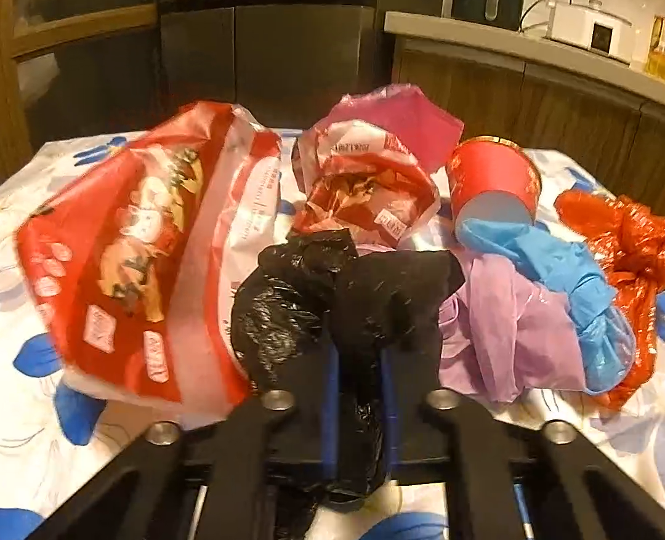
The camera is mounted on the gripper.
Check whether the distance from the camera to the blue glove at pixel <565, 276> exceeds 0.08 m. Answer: yep
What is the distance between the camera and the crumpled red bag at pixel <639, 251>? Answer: 0.168 m
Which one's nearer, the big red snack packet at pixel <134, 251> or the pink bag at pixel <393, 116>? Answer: the big red snack packet
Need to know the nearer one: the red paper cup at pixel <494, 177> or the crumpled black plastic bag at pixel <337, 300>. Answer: the crumpled black plastic bag
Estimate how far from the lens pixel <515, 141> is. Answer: 0.771 m
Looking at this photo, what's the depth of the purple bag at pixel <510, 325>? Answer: 0.148 m
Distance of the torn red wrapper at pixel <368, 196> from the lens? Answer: 0.208 m
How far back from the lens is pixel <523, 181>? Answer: 0.223 m
